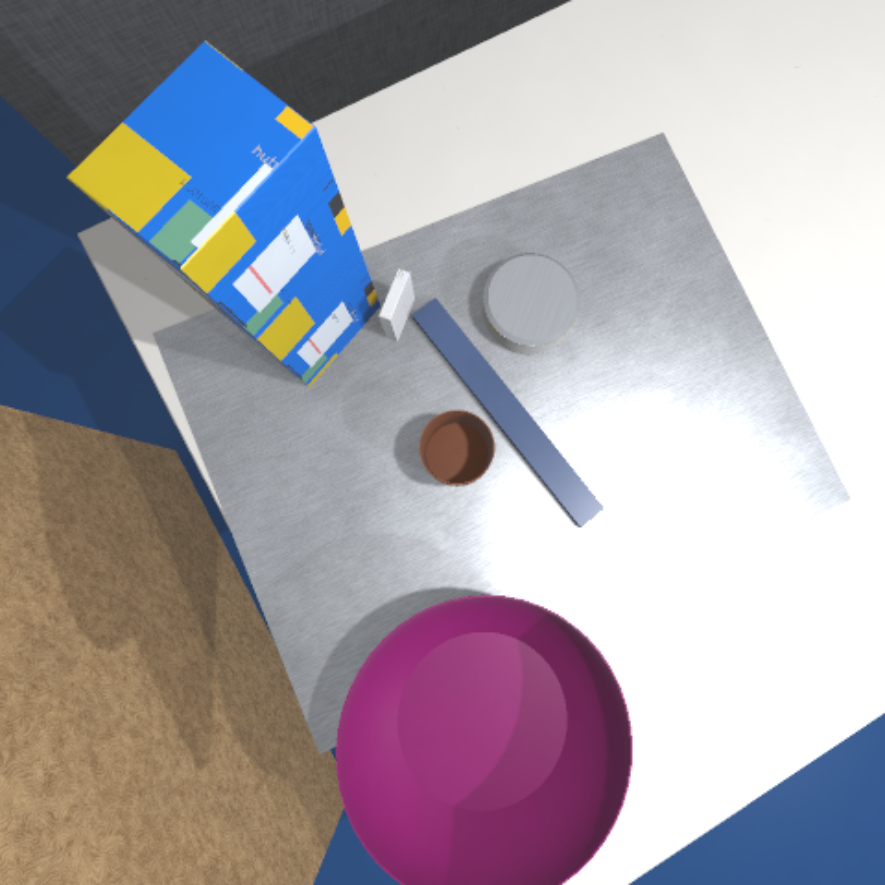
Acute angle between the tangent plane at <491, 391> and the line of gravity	89°
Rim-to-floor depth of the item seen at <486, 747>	6 centimeters
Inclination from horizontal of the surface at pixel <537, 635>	48°
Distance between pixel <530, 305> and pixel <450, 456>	15 centimeters
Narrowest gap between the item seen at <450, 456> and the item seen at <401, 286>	9 centimeters
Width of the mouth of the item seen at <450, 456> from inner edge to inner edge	6 centimeters
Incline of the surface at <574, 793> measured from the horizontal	51°
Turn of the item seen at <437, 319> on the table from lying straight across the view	52°
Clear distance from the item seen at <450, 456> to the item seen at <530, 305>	8 centimeters
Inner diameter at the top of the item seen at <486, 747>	21 centimeters
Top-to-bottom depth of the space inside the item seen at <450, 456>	5 centimeters
